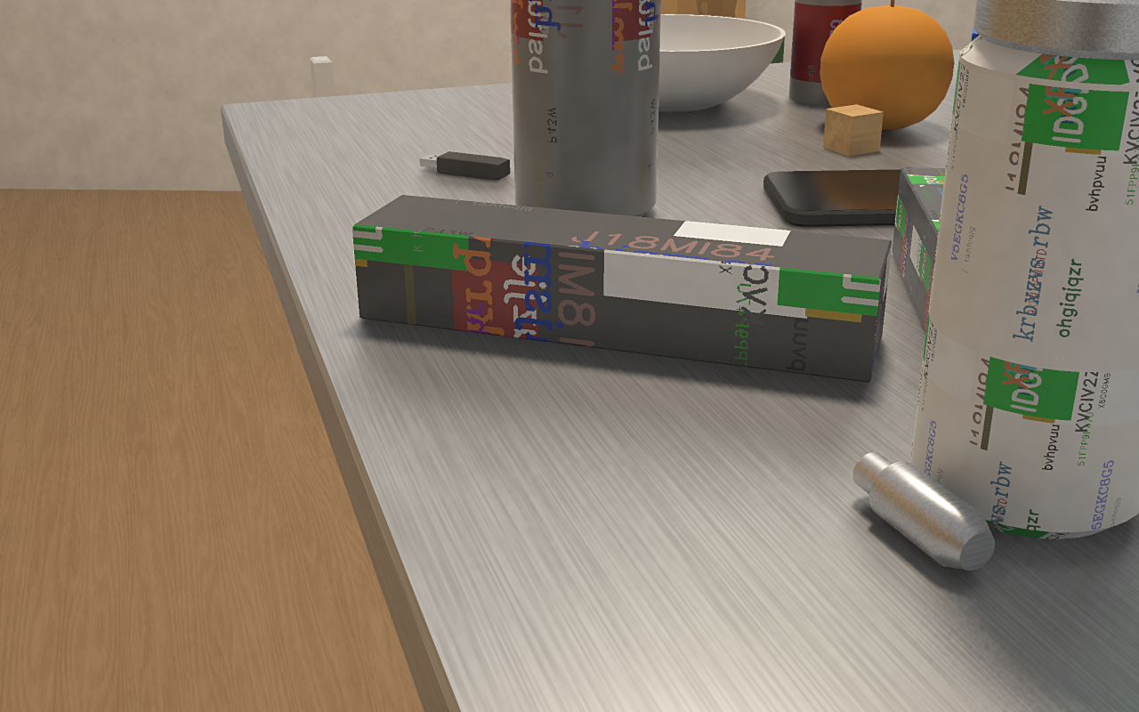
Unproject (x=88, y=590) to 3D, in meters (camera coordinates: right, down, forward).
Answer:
(-0.642, 0.313, 1.635)

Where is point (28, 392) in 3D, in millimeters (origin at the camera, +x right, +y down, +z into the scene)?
(-974, 65, 2202)

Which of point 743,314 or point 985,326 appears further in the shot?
point 743,314

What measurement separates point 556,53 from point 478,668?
347 mm

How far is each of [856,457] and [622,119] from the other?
248 mm

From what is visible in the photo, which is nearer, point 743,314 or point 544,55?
point 743,314

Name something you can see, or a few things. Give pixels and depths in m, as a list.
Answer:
- plug (925, 512): 0.330 m
- block (852, 130): 0.723 m

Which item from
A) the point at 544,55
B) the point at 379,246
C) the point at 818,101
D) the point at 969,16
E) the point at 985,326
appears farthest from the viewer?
the point at 969,16

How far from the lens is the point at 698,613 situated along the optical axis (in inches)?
12.33

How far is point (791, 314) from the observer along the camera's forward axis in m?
0.438

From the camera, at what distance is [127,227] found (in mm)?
3082

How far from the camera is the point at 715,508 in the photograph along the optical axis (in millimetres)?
361

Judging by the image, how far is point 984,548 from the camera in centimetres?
32.3

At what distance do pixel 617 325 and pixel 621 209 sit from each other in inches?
5.85

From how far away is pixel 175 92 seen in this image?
10.736ft

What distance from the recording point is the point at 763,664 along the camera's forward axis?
0.294m

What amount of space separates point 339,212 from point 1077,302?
0.411 metres

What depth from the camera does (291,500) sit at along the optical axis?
1846 mm
